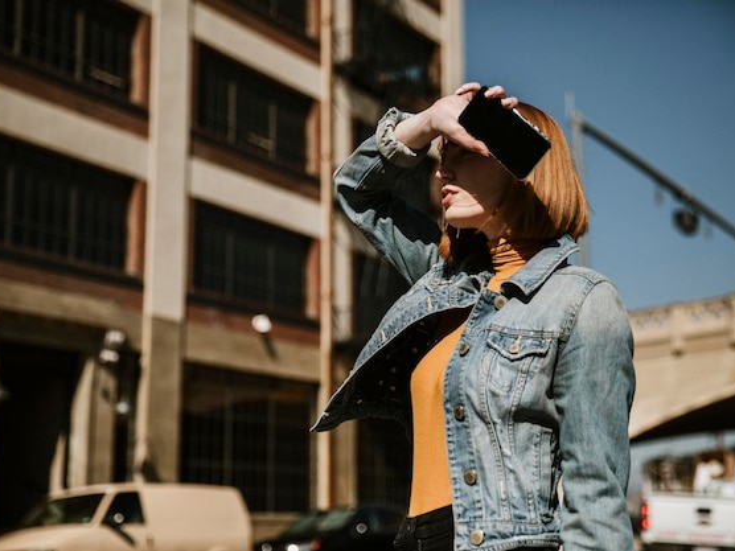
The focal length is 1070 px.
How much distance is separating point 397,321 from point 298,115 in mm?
25035

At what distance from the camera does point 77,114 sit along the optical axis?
68.3ft

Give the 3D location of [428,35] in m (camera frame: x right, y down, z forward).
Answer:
(1.86, -7.27, 32.24)

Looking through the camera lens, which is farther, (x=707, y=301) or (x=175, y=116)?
(x=707, y=301)

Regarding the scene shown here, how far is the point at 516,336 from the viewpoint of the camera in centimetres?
242

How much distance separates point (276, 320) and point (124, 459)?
5.71 meters

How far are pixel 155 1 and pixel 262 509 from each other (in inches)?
452

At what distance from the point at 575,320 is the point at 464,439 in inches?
14.4

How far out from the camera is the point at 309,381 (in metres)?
26.2

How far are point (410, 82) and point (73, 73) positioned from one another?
11564 mm

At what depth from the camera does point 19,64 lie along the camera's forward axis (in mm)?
19877

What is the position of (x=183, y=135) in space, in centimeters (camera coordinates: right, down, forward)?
(-400, -304, 2317)

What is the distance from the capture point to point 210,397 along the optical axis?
23.4m

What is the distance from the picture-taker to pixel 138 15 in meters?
22.8

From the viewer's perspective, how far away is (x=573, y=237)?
2.65m

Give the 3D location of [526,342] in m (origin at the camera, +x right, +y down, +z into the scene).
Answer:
(0.36, 0.15, 2.39)

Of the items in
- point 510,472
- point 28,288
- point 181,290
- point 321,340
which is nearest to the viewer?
point 510,472

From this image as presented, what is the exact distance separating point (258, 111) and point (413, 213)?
23.3m

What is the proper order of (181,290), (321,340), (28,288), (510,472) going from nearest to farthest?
1. (510,472)
2. (28,288)
3. (181,290)
4. (321,340)

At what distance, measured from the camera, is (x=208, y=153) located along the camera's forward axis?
78.6 ft

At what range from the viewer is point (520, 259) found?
2691 millimetres

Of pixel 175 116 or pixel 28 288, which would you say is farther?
pixel 175 116

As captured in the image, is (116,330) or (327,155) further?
(327,155)
